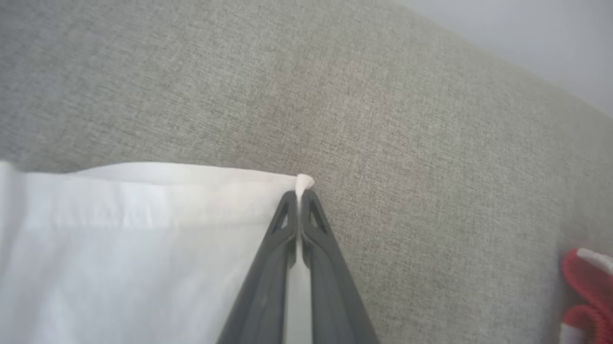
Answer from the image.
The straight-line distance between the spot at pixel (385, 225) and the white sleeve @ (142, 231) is 9.7 centimetres.
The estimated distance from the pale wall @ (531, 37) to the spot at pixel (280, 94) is 32.0 centimetres.
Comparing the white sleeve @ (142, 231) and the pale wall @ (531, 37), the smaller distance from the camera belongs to the white sleeve.
